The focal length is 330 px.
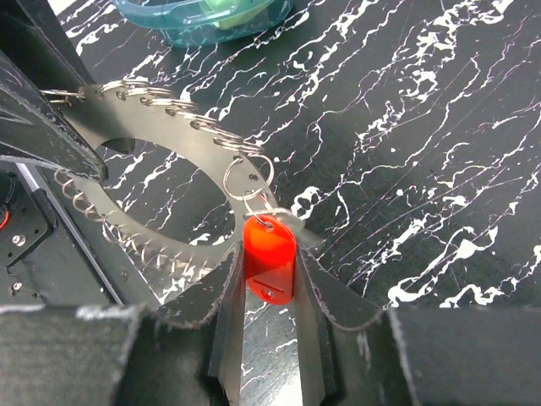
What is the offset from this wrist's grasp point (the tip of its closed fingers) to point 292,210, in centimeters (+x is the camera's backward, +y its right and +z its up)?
(-20.1, 2.1, 1.6)

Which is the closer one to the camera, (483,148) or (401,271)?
(401,271)

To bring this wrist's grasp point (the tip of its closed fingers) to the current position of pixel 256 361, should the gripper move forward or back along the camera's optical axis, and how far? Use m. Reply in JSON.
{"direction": "forward", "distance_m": 0.158}

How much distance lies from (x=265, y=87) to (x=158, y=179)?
6.81 inches

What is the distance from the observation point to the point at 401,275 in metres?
0.31

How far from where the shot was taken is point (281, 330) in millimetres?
312

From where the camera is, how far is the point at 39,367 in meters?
0.03

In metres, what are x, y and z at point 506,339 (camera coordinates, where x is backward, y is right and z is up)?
(-0.032, 0.023, -0.013)

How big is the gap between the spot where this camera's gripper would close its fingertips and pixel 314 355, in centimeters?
7.7

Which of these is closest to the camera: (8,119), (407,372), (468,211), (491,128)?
(407,372)

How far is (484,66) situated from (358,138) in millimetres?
162

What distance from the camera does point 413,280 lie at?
11.98 inches

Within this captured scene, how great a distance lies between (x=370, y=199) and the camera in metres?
0.34

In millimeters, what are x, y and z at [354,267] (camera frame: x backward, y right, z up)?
(-318, 78, -59)

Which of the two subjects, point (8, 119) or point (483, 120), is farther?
point (483, 120)

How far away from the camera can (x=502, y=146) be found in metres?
0.33

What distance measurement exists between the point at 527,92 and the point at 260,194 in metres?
0.35

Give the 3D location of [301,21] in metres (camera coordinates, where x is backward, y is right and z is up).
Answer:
(-0.435, 0.036, 0.245)

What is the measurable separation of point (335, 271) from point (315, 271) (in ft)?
0.73

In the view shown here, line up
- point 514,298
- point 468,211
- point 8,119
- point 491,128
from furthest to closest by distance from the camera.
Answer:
point 491,128 > point 468,211 > point 514,298 > point 8,119

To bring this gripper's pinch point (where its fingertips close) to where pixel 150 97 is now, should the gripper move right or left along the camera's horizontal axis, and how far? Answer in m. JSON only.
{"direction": "left", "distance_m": 0.050}

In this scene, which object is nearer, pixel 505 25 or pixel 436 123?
pixel 436 123

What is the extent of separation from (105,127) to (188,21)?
0.916ft

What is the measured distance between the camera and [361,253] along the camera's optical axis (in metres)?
0.32

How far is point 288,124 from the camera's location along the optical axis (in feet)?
1.26

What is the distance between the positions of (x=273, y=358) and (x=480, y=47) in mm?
403

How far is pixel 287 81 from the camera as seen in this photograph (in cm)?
40.6
